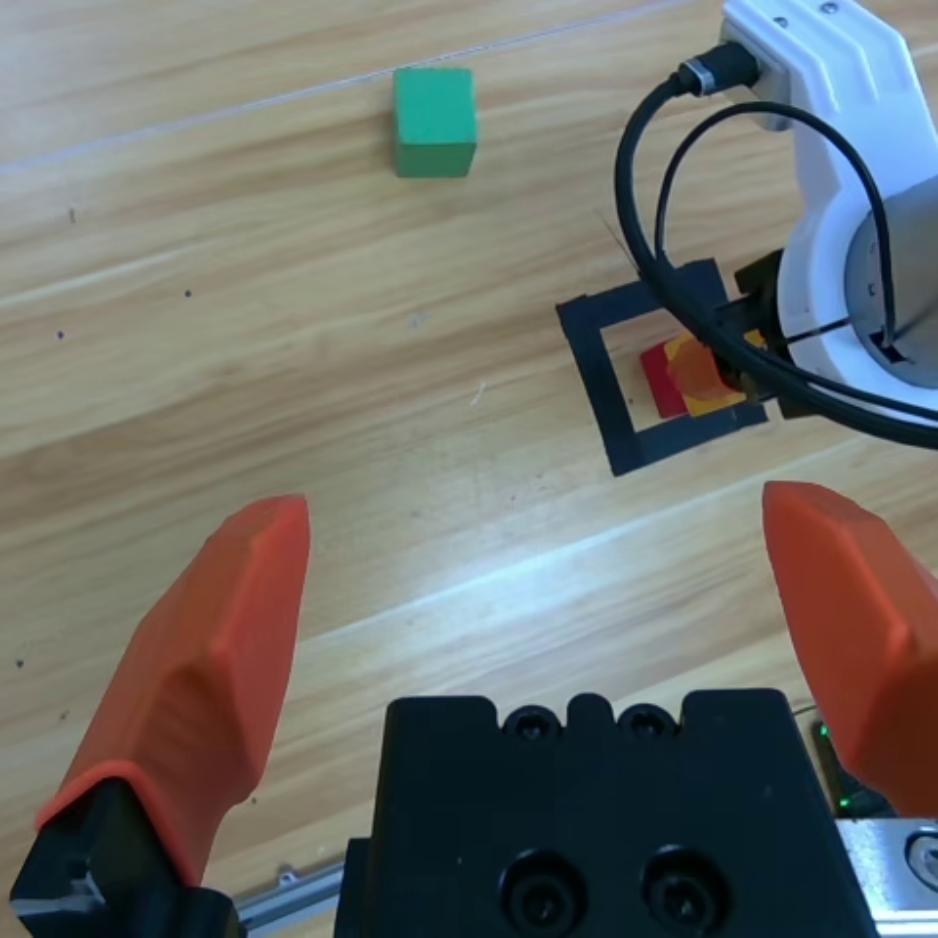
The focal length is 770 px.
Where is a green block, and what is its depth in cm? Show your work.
Pixel: (438, 131)
Edges: (435, 69), (435, 176)
Apparent span = 176 - 69 = 107 px
Real span ~ 5.3 cm
Depth = focal length * real span / apparent span = 770 * 5.3 / 107 = 38.1 cm
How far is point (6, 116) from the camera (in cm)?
39.5
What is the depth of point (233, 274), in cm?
40.9
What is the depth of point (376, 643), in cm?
41.1
